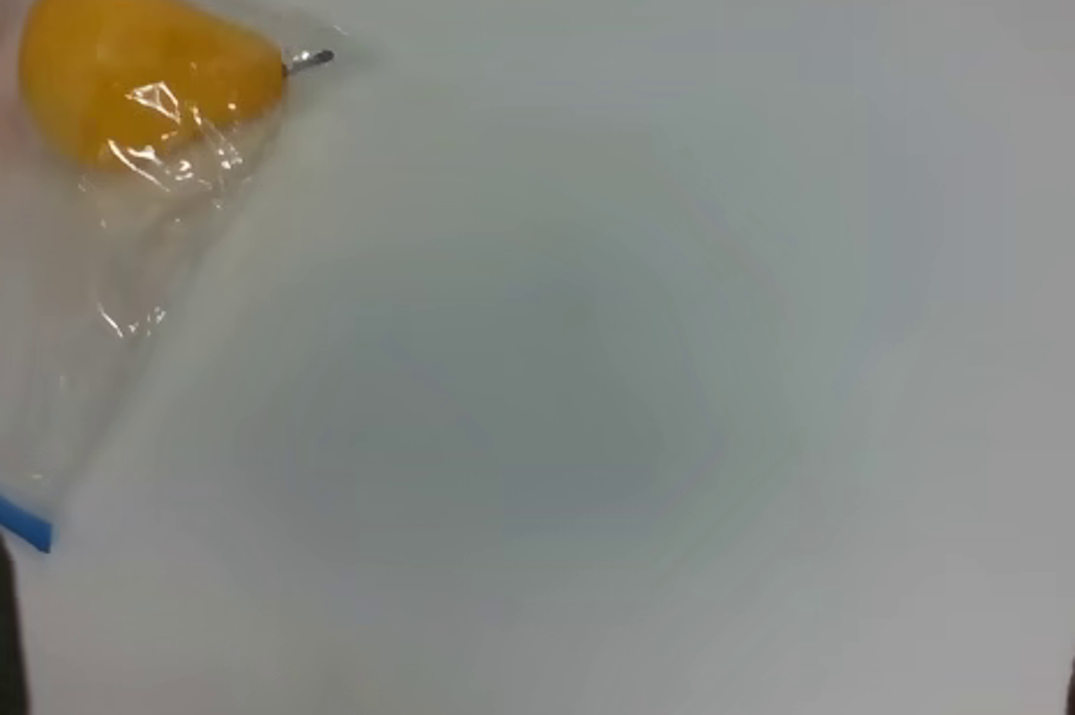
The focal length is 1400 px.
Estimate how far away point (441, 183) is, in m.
0.51
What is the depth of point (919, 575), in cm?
40.6
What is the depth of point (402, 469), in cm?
43.4
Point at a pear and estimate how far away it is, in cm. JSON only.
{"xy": [130, 63], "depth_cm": 49.5}
